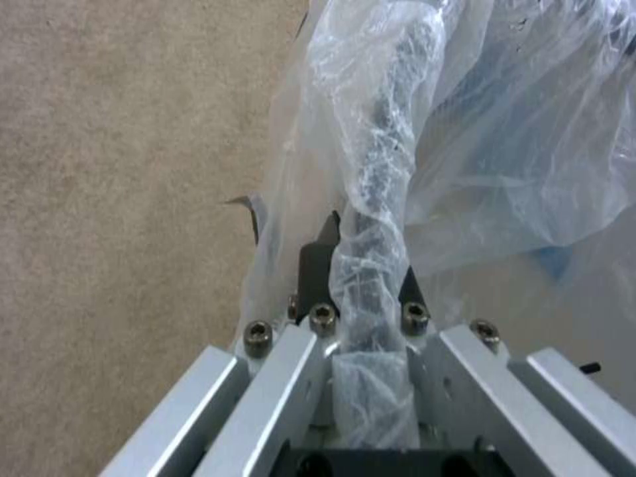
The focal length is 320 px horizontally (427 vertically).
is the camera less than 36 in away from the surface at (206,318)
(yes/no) yes
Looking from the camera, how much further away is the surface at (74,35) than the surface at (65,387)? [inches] 4.0
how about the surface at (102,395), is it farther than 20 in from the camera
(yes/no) no
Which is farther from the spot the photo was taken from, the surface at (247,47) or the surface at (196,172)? surface at (247,47)
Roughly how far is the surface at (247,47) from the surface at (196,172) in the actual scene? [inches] 6.9
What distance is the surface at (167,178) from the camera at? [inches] 16.0
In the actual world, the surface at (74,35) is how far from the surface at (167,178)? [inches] 7.8
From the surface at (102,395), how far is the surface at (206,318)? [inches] 4.6
